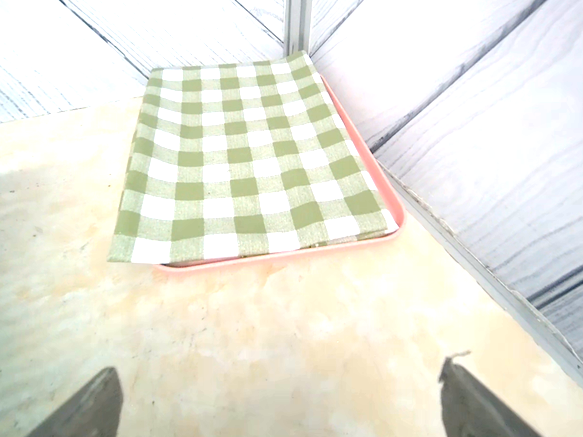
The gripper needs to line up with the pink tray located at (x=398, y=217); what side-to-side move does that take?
Right by 9.4 cm
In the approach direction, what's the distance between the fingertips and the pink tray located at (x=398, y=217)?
~17.1 cm
